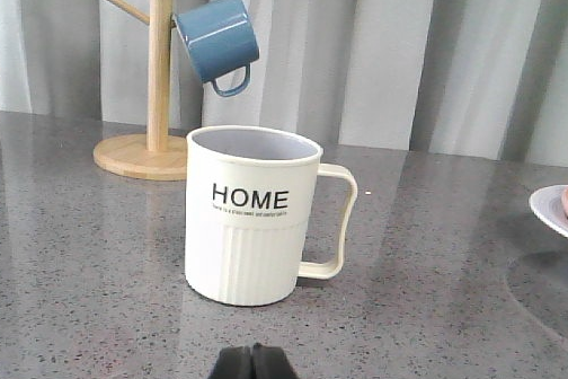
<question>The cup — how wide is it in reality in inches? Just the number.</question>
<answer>4.1</answer>
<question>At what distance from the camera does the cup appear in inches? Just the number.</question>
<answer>12.6</answer>
